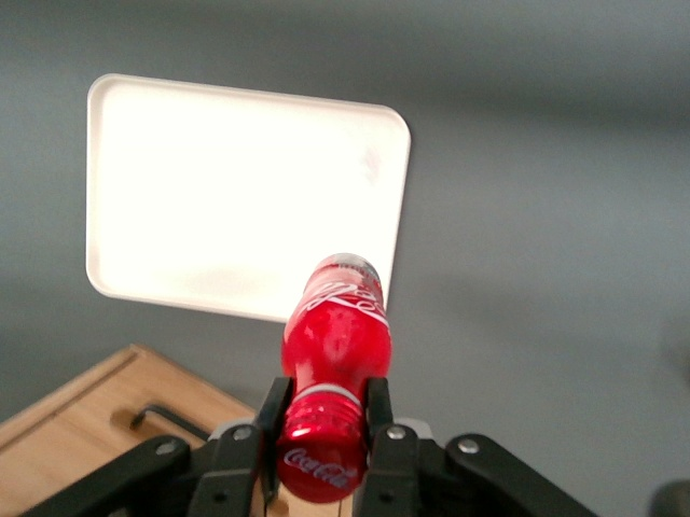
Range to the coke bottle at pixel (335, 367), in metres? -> 0.149m.
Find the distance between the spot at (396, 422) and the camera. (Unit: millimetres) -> 114mm.
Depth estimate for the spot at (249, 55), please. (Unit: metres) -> 0.479m.
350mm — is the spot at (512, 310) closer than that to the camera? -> No.
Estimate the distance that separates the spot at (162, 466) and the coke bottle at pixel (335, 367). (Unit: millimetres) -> 66mm.
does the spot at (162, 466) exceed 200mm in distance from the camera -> No.
